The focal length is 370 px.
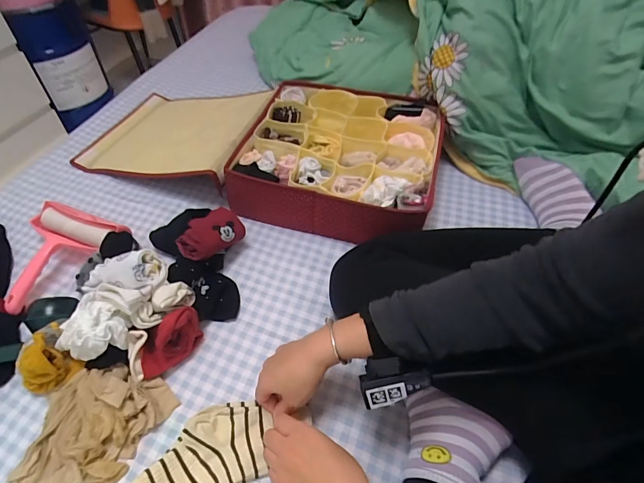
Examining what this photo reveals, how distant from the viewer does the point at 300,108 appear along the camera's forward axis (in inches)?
30.17

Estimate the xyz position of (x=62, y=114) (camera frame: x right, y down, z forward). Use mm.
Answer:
(-1162, -569, 1519)

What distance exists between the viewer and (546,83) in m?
0.687

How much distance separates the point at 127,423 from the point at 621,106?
2.861 ft

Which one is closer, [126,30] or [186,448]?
[186,448]

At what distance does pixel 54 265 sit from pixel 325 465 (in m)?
0.542

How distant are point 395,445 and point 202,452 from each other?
230mm

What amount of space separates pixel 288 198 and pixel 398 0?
24.83 inches

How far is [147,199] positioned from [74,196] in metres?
0.152

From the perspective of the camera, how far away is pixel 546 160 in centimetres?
72.4

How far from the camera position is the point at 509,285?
0.341 m

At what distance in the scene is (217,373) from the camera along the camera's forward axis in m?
0.484

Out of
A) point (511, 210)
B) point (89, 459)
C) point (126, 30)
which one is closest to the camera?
point (89, 459)

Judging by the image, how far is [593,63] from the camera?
25.78 inches

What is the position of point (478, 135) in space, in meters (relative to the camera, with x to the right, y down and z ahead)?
(0.290, -0.199, 0.731)

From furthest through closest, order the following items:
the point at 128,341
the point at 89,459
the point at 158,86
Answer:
1. the point at 158,86
2. the point at 128,341
3. the point at 89,459

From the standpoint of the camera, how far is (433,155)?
0.661 meters

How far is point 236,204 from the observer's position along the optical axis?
66.0 cm

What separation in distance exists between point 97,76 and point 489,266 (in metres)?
1.747

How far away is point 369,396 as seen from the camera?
14.50 inches

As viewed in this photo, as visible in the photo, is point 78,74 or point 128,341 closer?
point 128,341

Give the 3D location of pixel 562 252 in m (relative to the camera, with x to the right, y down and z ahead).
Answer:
(0.187, 0.009, 0.314)

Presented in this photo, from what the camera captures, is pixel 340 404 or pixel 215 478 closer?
pixel 215 478
